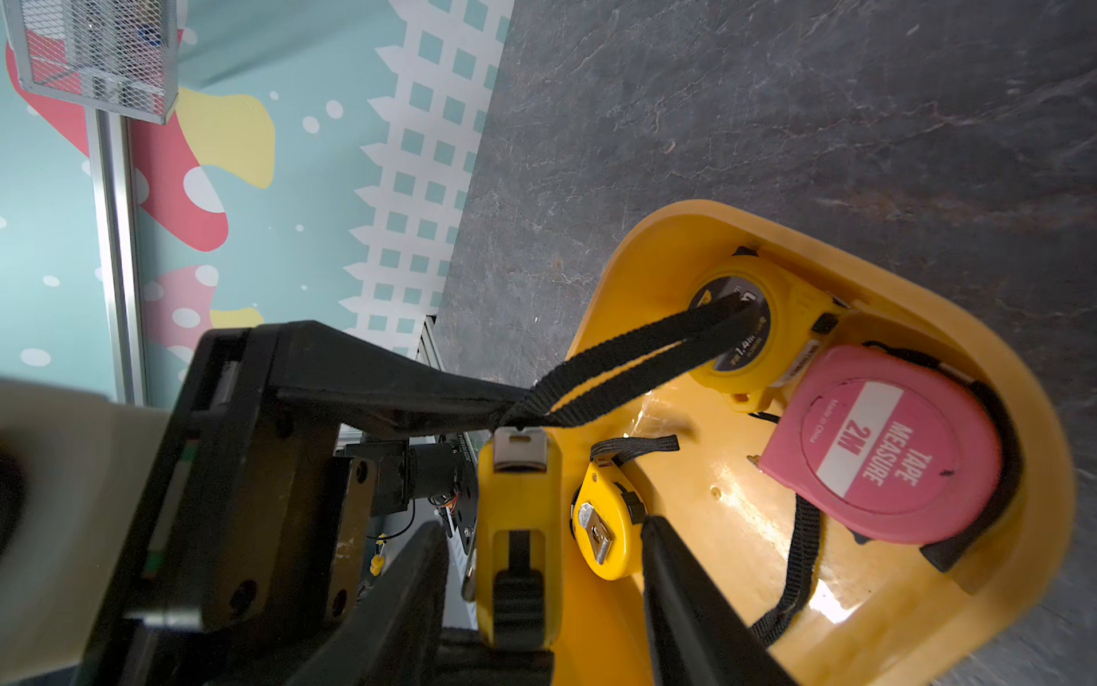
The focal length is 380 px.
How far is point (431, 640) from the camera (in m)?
0.088
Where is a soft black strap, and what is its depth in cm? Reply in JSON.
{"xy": [626, 449], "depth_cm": 23.7}
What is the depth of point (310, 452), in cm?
12.4
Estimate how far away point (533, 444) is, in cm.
9.7
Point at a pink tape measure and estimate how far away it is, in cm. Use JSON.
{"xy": [885, 446], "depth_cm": 13.1}
